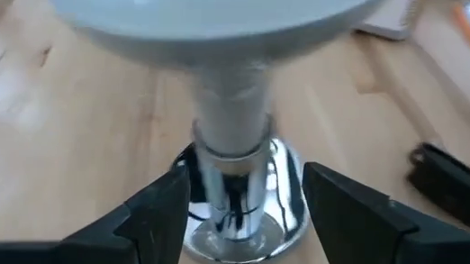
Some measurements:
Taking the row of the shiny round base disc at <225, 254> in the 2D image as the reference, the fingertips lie above it.
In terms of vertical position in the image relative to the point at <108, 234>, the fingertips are further up.
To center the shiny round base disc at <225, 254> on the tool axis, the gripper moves 8 mm to the left and 74 mm down.
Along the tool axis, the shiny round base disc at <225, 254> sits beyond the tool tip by 41 mm.
